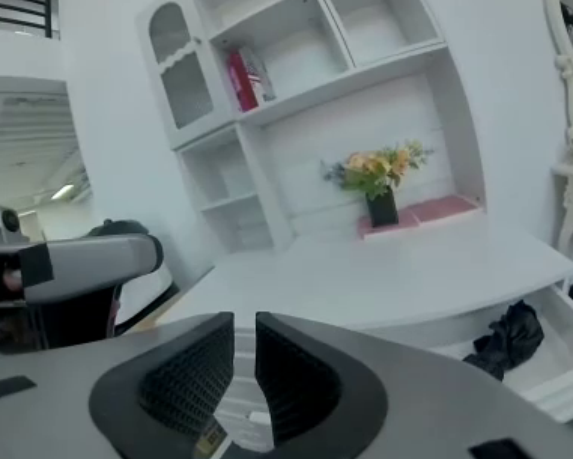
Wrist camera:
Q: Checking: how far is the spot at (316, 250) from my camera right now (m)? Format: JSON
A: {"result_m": 0.79}
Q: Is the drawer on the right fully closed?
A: No, it's open.
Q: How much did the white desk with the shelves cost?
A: I can't tell the desk's price from a photo.
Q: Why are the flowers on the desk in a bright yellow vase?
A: The vase is actually black.
